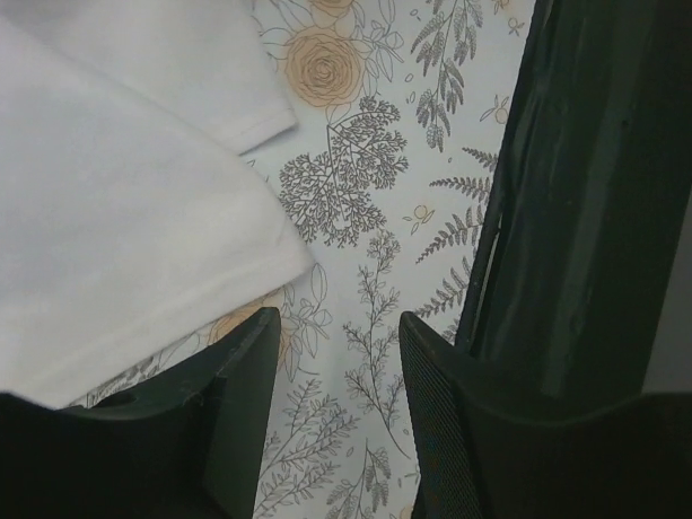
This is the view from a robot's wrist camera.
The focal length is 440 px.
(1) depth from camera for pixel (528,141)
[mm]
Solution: 257
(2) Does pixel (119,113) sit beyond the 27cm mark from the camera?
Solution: no
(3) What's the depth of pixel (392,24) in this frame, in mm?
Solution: 235
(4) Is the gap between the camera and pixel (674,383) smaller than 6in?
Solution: no
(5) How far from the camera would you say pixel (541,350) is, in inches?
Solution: 10
